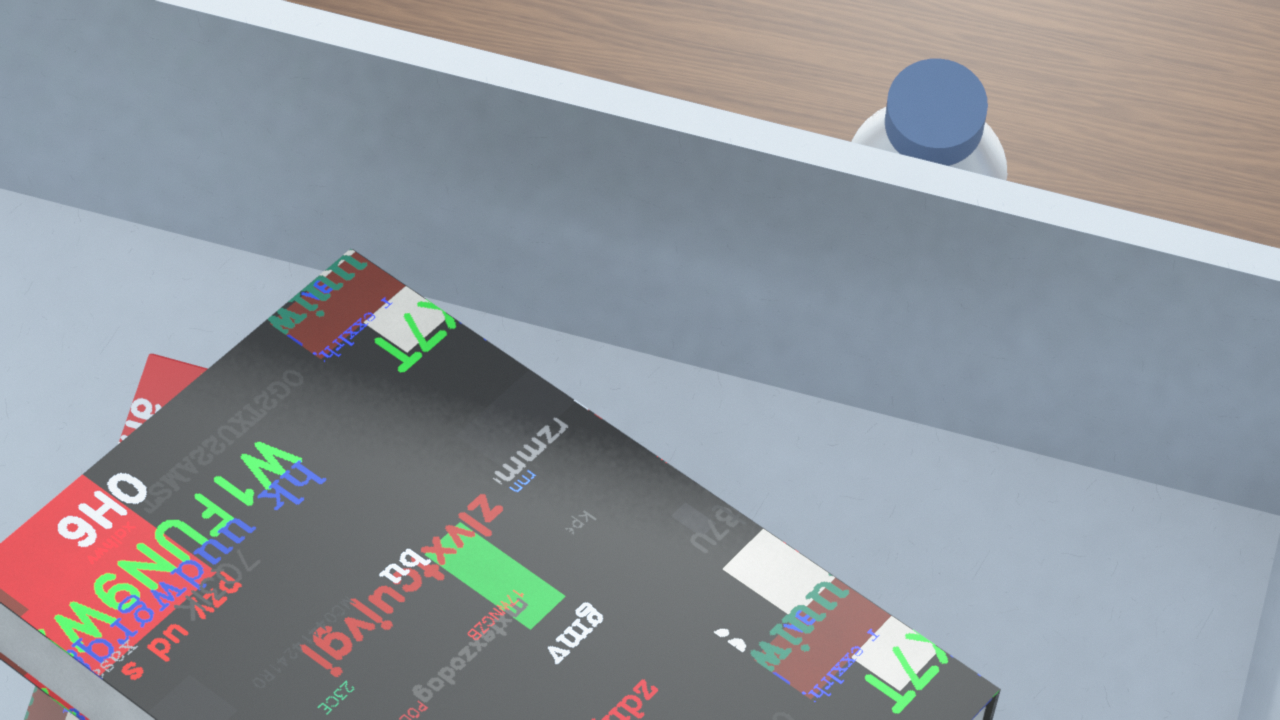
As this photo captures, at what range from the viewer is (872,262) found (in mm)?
1197

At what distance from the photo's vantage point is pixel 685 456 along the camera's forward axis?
129.2 cm

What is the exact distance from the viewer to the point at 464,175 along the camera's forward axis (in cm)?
122.0

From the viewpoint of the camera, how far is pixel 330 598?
1112 millimetres

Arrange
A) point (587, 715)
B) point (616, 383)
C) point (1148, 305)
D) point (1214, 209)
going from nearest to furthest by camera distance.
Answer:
1. point (587, 715)
2. point (1148, 305)
3. point (616, 383)
4. point (1214, 209)

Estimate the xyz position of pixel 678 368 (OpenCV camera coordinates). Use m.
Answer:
(0.013, 0.003, 1.304)

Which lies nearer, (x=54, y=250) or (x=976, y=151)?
(x=976, y=151)

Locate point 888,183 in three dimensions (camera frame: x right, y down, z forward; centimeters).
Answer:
(7.2, -5.1, 114.6)

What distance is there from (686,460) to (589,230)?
0.099 m

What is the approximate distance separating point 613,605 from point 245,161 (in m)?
0.223

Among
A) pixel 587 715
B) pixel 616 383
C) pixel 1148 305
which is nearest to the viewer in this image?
pixel 587 715

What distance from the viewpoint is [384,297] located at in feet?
3.884

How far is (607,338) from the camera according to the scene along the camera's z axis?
1.304 m

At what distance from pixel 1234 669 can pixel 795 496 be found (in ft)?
0.495

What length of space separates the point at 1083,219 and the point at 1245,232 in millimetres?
1168

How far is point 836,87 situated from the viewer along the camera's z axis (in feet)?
7.623

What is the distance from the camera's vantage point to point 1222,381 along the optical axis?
47.45 inches

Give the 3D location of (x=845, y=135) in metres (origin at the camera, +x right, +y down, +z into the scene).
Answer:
(0.120, -0.131, 2.311)

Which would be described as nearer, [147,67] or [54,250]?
[147,67]

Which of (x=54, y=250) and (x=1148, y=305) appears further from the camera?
(x=54, y=250)

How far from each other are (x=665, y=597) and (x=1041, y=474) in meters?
0.210

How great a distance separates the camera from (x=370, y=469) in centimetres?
114.2
